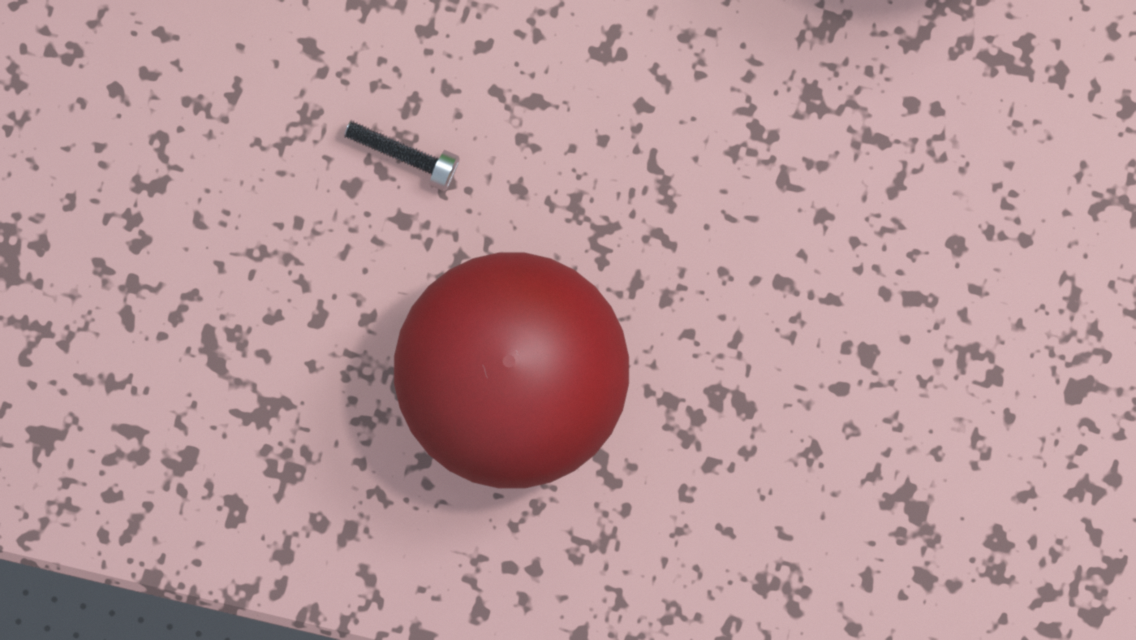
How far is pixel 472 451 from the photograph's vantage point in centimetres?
105.3

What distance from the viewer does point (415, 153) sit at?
43.31 inches

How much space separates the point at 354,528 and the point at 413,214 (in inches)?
3.10

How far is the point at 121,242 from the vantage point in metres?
1.105

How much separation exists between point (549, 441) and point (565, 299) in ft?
0.111

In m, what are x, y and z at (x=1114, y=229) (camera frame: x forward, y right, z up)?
(1.102, 0.135, 0.022)

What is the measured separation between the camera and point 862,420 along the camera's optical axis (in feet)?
3.605

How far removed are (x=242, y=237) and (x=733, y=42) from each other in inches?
5.14

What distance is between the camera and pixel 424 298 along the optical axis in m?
1.063

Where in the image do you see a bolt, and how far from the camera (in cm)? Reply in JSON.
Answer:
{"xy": [406, 153], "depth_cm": 109.9}

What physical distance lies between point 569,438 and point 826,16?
0.133 meters

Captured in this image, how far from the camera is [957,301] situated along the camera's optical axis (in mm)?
1101

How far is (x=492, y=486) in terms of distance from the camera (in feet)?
3.499

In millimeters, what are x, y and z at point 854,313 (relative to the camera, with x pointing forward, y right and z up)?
(1101, 71, 2)

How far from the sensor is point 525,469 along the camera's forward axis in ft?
3.466
